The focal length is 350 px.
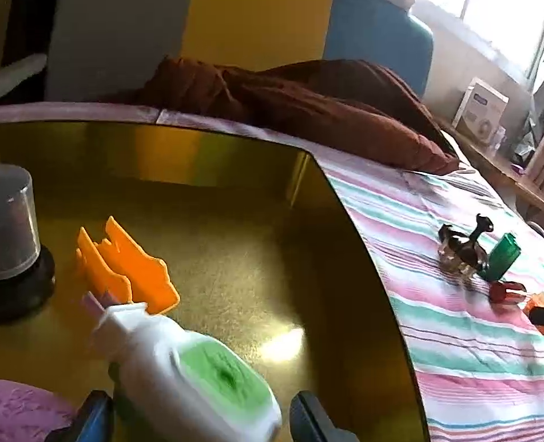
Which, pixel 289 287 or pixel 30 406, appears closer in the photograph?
pixel 30 406

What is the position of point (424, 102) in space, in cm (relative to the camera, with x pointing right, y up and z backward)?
(67.0, 53.8, -136.7)

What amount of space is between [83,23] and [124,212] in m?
0.867

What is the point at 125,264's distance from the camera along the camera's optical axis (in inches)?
6.54

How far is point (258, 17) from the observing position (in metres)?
0.862

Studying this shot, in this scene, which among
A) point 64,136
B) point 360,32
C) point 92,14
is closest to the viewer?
point 64,136

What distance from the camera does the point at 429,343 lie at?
22.8 cm

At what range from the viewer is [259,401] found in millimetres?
99

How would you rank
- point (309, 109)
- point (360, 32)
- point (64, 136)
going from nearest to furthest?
point (64, 136), point (309, 109), point (360, 32)

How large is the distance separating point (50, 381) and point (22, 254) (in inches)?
2.53

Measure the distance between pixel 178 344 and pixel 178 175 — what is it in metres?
0.207

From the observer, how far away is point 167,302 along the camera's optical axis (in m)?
0.162

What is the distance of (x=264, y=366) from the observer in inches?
6.75

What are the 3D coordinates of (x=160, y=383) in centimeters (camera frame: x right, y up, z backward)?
(-3.1, -4.6, -8.8)

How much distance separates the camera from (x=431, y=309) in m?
0.265

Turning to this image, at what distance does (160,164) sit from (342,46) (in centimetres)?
87.0

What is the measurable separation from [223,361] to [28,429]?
0.075 metres

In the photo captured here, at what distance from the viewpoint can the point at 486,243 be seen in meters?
0.457

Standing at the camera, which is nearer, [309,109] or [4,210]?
[4,210]

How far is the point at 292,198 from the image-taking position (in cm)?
30.3

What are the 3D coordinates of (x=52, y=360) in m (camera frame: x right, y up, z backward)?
(-0.104, -0.064, -0.135)

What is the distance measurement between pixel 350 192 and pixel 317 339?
0.225 meters

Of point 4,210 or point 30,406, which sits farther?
point 4,210
